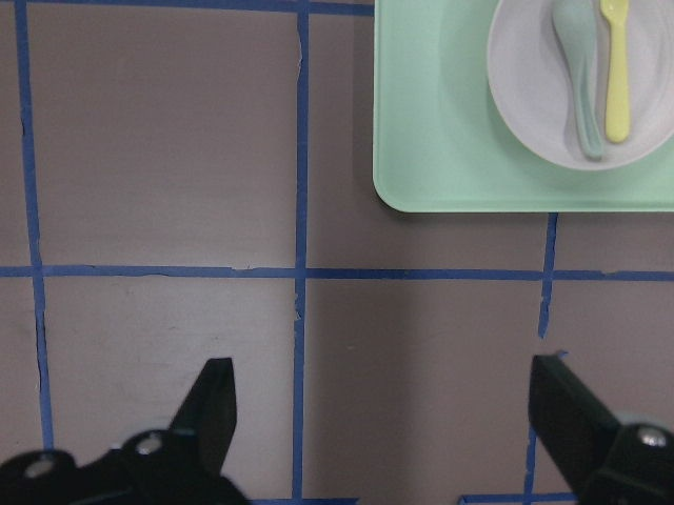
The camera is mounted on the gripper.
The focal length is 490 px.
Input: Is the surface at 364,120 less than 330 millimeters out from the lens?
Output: No
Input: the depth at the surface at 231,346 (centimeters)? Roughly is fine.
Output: Approximately 46 centimeters
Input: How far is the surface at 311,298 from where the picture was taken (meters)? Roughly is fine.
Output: Approximately 0.46 meters
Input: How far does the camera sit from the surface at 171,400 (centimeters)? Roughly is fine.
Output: Approximately 46 centimeters
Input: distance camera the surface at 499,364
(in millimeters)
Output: Approximately 480 millimeters
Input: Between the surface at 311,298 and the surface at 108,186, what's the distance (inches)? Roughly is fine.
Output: Approximately 8 inches
